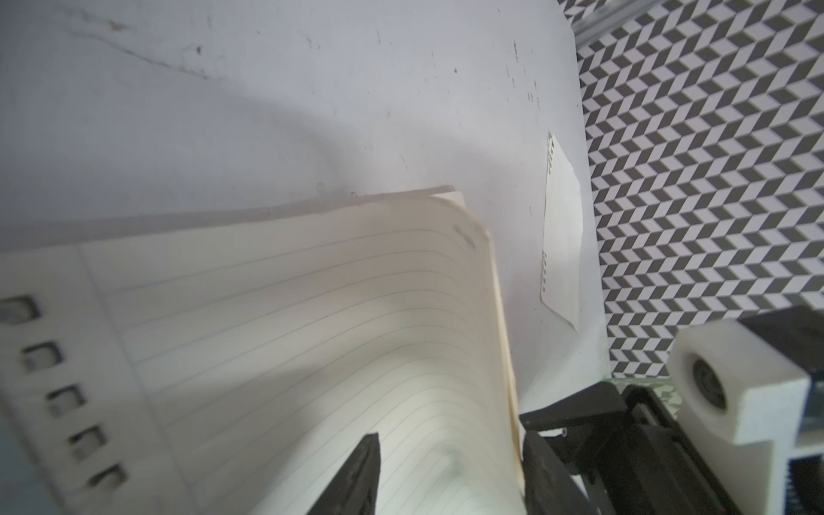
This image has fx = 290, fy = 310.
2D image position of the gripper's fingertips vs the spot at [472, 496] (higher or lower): Higher.
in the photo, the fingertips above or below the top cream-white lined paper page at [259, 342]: Below.
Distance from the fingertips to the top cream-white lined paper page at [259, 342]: 0.062 meters.
